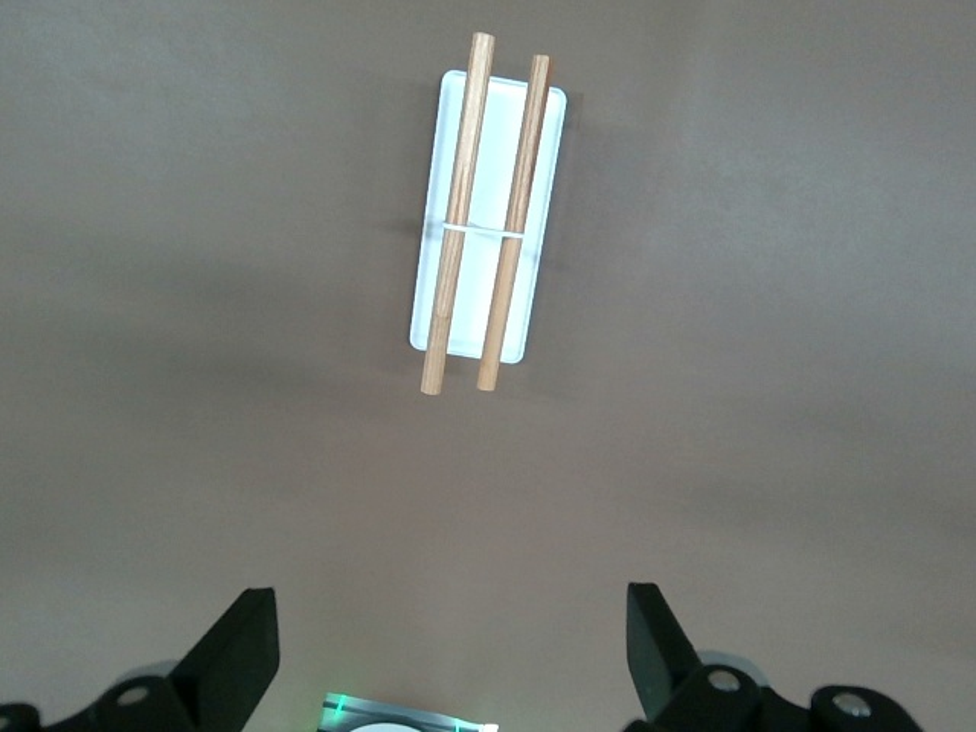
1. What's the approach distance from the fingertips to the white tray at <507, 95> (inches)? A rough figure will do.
14 in
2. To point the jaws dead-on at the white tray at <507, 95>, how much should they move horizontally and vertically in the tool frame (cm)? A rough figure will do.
2 cm to the right, then 26 cm up
